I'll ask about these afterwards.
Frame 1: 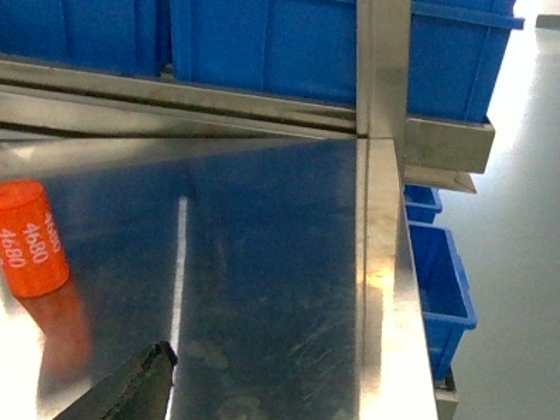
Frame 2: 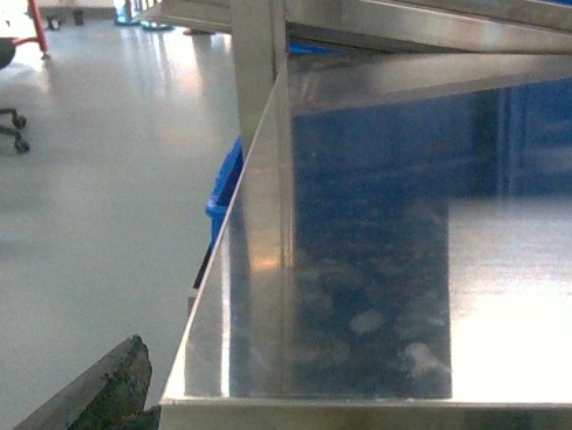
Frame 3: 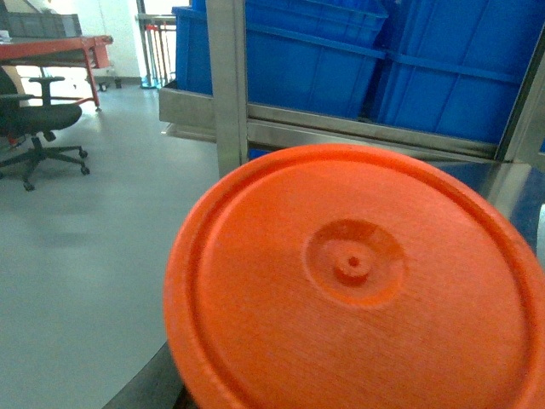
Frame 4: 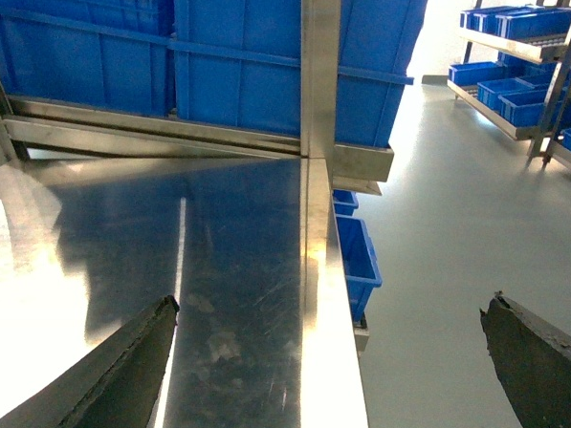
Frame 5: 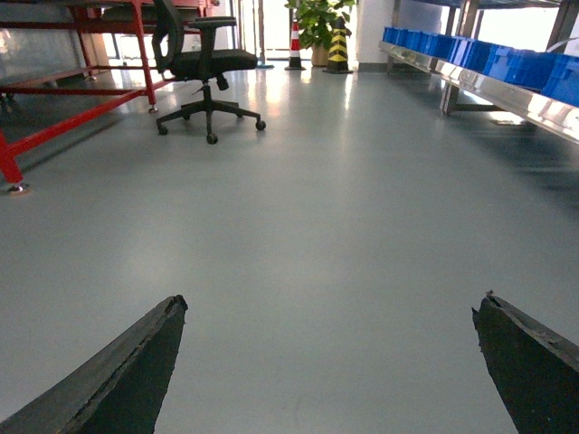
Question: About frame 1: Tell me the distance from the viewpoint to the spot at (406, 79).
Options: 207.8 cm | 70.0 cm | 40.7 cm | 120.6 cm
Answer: 70.0 cm

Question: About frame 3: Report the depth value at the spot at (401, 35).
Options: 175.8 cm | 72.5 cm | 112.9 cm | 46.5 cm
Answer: 72.5 cm

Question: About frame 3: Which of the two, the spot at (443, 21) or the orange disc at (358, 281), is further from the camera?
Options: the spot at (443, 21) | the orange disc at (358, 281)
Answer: the spot at (443, 21)

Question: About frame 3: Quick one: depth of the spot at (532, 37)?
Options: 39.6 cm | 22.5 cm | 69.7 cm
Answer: 69.7 cm

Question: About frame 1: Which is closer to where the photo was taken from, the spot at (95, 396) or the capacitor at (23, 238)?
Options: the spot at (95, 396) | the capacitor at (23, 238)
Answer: the spot at (95, 396)

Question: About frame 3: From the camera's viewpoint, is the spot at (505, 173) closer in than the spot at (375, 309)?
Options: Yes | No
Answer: No

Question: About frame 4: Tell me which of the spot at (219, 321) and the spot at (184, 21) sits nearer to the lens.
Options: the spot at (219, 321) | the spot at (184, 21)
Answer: the spot at (219, 321)

